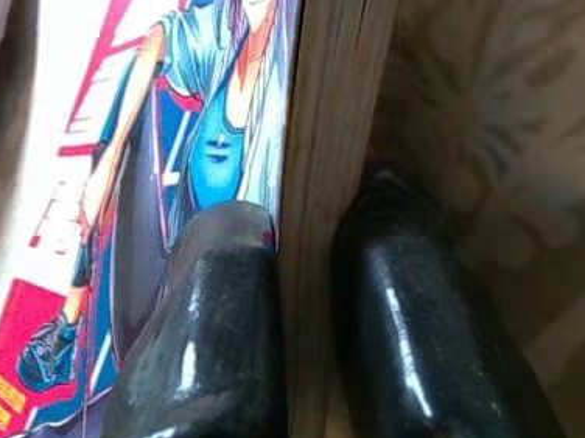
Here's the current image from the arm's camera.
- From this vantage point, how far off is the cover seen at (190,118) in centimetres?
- about 14.0 cm
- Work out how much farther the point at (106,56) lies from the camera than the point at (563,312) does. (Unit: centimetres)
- about 12.5 cm
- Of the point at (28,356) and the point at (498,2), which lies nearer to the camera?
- the point at (498,2)
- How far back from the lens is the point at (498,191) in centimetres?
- about 9.4 cm
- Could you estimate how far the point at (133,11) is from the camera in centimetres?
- about 20.0 cm
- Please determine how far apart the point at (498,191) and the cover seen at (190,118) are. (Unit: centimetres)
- about 7.4 cm
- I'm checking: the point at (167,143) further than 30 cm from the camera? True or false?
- false
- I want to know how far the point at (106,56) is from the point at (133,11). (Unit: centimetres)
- about 1.9 cm
